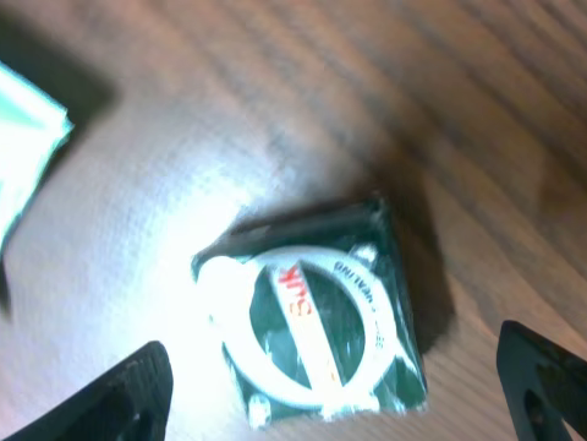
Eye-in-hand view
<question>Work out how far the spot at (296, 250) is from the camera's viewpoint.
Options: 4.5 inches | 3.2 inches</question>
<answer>4.5 inches</answer>
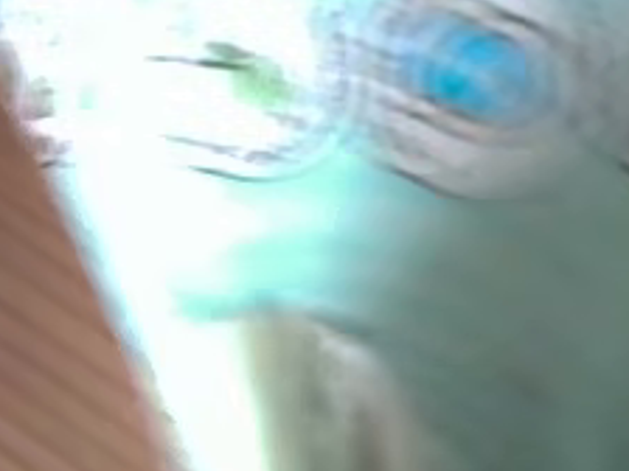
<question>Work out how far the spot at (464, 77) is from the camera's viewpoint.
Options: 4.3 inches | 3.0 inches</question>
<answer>3.0 inches</answer>
